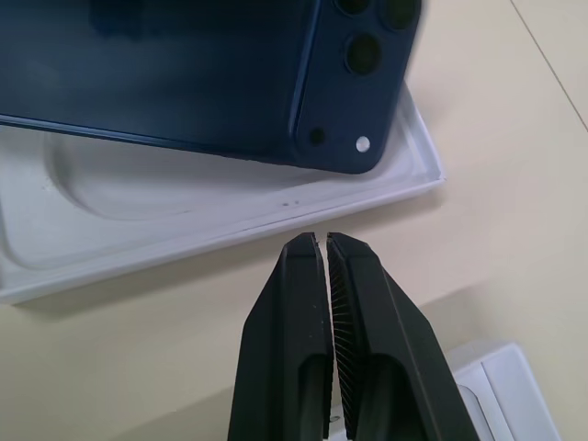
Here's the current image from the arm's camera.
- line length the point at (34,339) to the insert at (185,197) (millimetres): 70
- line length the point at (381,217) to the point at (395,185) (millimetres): 18
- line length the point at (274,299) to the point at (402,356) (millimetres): 25
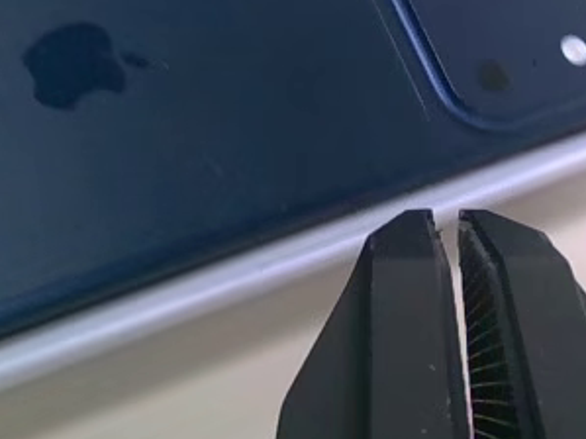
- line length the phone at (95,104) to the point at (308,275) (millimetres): 46
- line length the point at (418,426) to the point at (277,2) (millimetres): 104
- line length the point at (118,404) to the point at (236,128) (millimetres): 50
